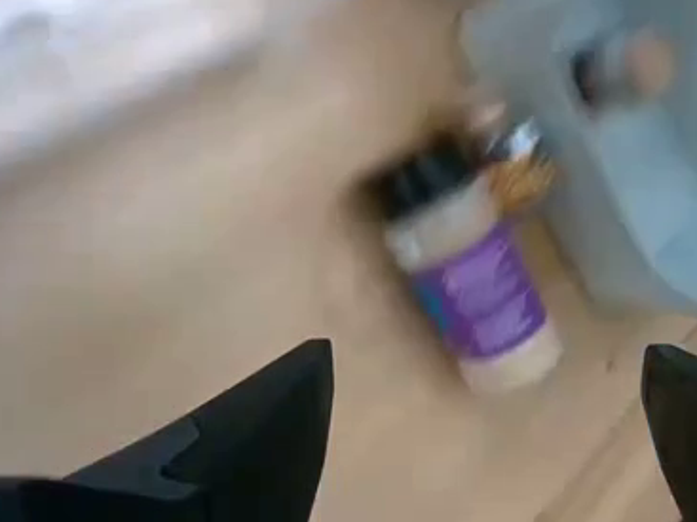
Say how much deeper point (694, 224) sits than point (329, 441). 9.3 cm.
is point (308, 483) behind point (232, 114) depth-wise
True or false? False.
How far is point (232, 114) away from point (308, 483)? 18.2 cm.
Which is farther from the spot the photo was taken from, point (147, 306) or point (694, 54)? Point (694, 54).
Where along the depth axis is point (65, 428), counting from the camera? 21.8 cm.
